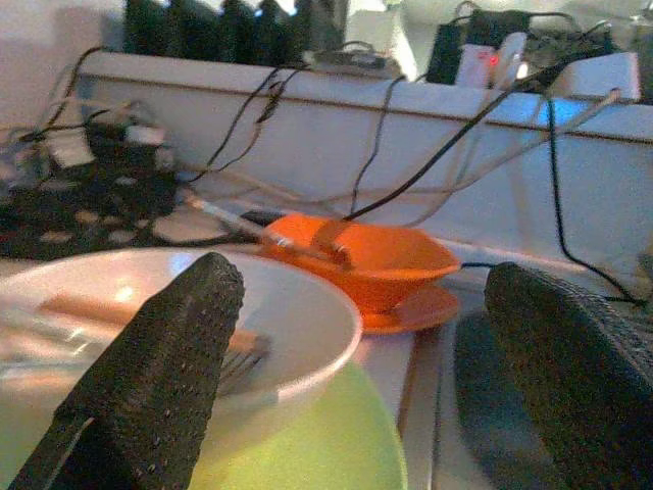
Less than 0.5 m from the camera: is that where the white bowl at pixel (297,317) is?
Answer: yep
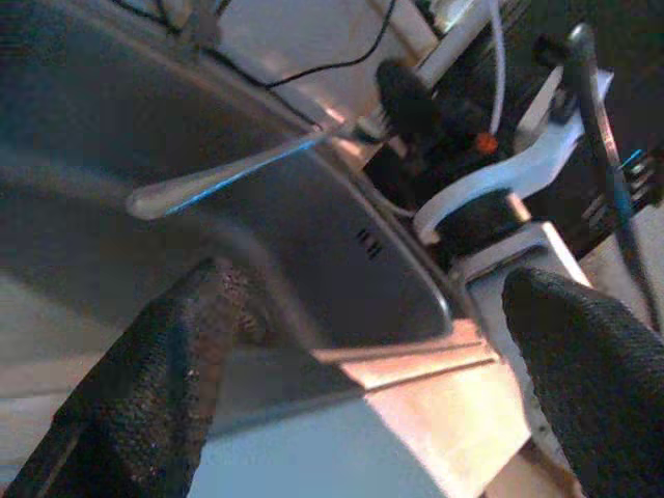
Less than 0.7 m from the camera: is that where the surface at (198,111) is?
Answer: yep
